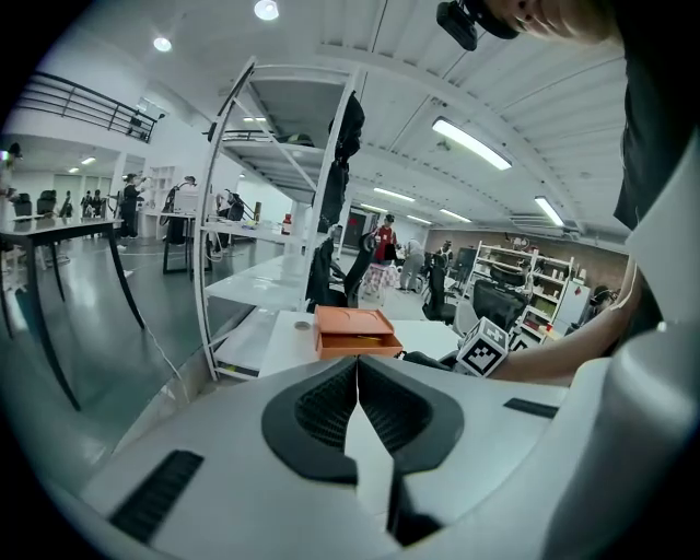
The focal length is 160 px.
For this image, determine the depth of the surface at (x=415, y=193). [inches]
183.3 inches.

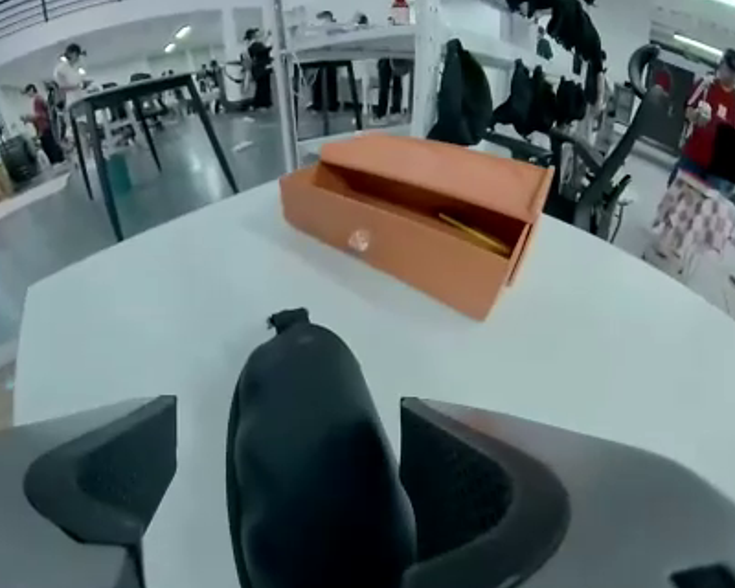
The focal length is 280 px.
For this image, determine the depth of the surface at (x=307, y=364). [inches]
5.4 inches.

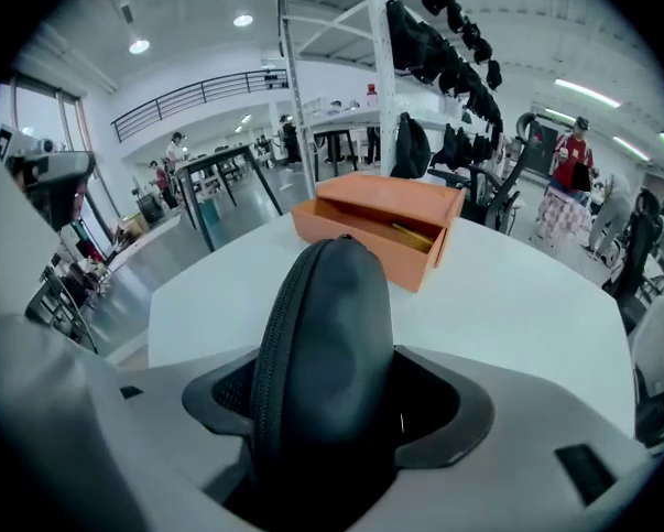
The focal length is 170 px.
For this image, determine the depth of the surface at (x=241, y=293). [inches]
9.2 inches.

